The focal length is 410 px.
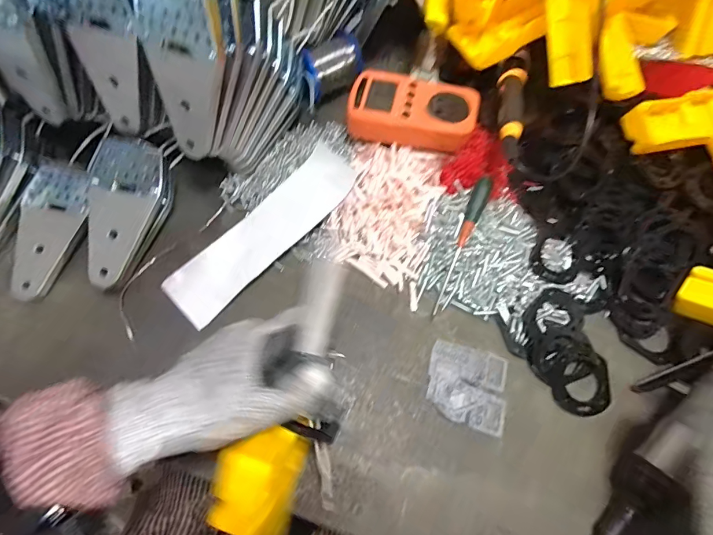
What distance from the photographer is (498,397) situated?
14.75 inches

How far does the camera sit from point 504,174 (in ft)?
1.380

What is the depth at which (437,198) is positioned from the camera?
418 millimetres

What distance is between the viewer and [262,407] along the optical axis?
0.252 m

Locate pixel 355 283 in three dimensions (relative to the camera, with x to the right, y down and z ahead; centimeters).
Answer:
(-0.3, 1.6, 40.6)

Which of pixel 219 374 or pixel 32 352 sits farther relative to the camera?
pixel 32 352

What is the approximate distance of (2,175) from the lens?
371 mm

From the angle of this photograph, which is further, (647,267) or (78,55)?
(647,267)

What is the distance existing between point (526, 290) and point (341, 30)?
14.91 inches

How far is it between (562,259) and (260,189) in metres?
0.315

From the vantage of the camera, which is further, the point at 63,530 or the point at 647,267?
the point at 647,267

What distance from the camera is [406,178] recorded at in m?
0.423

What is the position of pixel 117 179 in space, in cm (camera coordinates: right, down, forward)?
(-23.0, -8.5, 37.6)

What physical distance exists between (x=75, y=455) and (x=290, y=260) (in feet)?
0.771

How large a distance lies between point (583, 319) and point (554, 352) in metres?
0.045

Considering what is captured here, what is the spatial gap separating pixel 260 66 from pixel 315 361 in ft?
0.865

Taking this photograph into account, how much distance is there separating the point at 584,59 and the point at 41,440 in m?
0.517

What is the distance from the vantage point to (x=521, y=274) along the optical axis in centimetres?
40.2

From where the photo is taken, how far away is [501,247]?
16.00 inches

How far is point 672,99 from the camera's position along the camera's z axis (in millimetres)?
427

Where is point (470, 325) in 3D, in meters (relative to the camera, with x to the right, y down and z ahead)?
(0.108, 0.055, 0.398)

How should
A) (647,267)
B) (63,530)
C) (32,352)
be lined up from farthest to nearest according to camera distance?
(647,267) > (32,352) > (63,530)

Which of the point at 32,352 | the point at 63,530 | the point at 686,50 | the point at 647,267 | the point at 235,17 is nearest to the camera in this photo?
the point at 63,530
